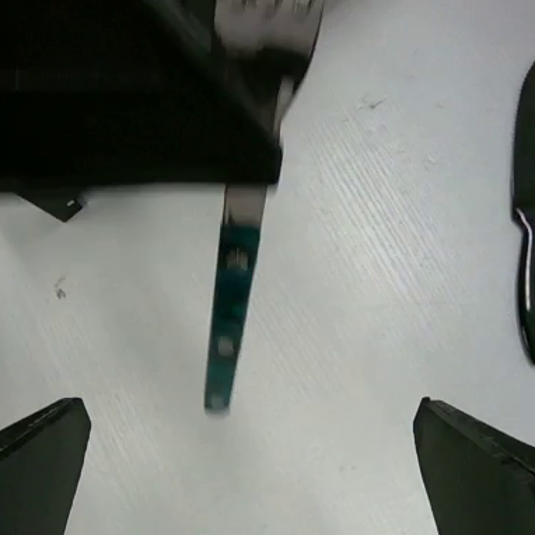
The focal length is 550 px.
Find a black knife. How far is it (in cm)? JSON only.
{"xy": [527, 136], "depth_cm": 38.2}
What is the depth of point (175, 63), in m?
0.118
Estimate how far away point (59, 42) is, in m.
0.112
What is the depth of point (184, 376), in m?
0.408
